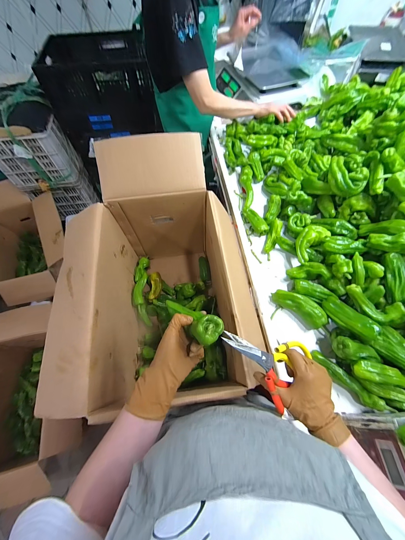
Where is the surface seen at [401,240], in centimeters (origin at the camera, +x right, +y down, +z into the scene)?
(46.0, -6.9, 49.1)

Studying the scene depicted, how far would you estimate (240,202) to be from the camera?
2.397 feet

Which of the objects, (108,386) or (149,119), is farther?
(149,119)

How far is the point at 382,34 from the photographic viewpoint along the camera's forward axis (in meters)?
1.005

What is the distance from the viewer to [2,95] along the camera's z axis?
952 millimetres

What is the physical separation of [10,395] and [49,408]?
89.6 centimetres

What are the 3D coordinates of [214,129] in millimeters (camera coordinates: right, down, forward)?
(50, -574, 867)

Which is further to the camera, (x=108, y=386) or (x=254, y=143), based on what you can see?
(x=254, y=143)

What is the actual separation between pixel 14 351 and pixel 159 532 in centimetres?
120.2

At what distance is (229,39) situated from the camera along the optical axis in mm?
817

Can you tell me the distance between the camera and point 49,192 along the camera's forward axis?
3.942 feet

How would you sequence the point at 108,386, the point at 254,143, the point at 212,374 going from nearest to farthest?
1. the point at 108,386
2. the point at 212,374
3. the point at 254,143

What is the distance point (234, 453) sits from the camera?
23.4 centimetres

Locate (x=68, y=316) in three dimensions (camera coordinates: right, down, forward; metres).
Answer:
(-0.285, 0.100, 0.453)

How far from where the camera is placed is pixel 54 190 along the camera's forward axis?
1.213m

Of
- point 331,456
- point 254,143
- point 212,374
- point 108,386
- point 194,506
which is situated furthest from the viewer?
point 254,143

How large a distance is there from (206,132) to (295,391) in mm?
921

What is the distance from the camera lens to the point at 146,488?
0.208m

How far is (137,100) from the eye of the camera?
3.188 ft

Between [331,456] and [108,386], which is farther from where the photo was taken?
[108,386]

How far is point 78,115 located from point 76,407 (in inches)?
48.13

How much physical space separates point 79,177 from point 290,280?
4.111 ft

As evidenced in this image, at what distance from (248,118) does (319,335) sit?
0.854 m
